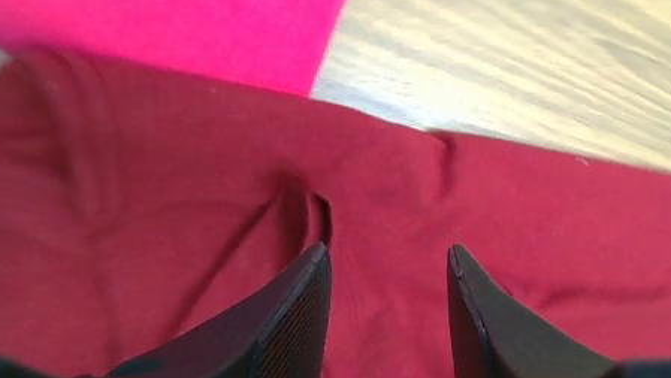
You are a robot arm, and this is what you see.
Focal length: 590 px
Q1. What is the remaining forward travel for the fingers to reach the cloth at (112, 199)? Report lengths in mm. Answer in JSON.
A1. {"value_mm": 50}

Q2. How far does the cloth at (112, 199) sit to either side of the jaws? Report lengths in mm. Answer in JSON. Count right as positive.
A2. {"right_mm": -102}

